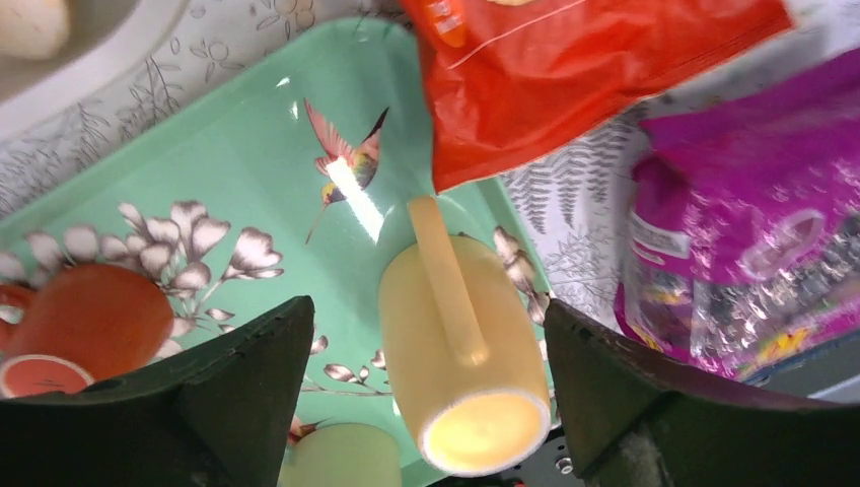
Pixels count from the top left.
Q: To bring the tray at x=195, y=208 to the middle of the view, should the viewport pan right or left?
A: Left.
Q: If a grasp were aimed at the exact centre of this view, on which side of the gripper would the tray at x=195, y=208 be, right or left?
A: Left.
